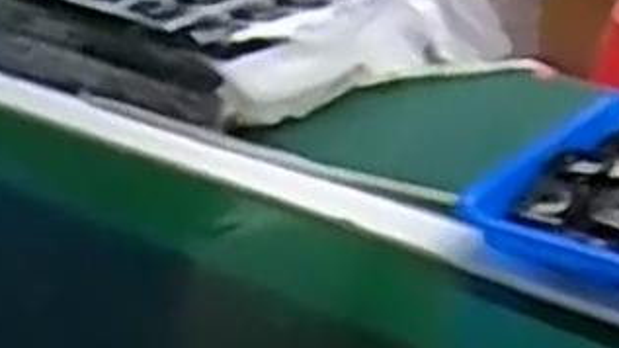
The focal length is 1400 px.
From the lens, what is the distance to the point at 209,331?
2.18 m

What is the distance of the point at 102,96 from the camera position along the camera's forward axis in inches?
39.41

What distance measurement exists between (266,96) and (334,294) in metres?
1.21

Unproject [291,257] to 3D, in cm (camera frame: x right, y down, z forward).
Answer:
(-2.7, 12.6, 214.5)

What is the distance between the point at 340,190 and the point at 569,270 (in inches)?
5.70

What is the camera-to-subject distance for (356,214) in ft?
2.81

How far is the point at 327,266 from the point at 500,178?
4.147 ft

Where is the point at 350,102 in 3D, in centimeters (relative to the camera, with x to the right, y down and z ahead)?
(2.9, -5.2, 103.7)

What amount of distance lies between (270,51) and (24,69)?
0.20 meters

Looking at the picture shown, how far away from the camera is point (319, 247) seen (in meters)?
2.12

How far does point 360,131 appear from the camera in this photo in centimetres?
102.9

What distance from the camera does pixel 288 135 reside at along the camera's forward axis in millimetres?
993

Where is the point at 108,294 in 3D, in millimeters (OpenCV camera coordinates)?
(-290, 173, 2008)

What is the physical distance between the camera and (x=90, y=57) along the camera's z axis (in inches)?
39.33

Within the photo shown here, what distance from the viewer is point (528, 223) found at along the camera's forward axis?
825 mm

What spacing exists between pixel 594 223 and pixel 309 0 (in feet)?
0.97

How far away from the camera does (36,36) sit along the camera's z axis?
3.371ft

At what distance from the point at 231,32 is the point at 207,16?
1.24 inches
